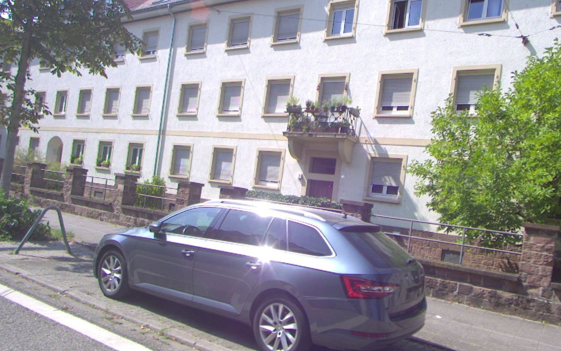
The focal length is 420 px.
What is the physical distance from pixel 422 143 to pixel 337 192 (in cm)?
358

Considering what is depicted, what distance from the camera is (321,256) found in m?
4.03

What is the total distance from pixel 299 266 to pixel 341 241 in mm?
481

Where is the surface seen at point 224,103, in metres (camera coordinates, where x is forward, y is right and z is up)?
(20.28, -2.58, 3.20)

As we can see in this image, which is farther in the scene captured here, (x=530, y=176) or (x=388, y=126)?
(x=388, y=126)

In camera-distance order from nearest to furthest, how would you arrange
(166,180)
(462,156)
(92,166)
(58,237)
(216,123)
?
(58,237), (462,156), (216,123), (166,180), (92,166)

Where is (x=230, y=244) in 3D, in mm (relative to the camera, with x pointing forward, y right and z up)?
(4694, -552, -736)

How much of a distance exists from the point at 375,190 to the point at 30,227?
35.1 feet

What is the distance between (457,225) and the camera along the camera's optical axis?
986 cm

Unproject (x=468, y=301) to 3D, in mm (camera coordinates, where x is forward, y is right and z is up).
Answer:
(7381, 3444, -2206)

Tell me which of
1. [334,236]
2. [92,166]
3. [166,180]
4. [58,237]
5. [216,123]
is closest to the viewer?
[334,236]

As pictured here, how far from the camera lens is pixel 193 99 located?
21579mm

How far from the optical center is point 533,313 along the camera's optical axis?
6755 mm

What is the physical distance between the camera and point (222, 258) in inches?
182

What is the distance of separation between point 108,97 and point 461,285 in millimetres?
23442

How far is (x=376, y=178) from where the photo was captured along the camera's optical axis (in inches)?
605

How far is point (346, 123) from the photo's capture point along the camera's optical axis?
15.6 meters

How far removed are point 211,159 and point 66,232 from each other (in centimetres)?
996

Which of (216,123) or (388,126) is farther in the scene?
(216,123)

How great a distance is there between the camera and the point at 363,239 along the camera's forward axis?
13.7ft

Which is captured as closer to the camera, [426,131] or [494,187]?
[494,187]

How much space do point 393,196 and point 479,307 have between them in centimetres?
787

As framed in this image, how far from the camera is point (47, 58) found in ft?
33.2
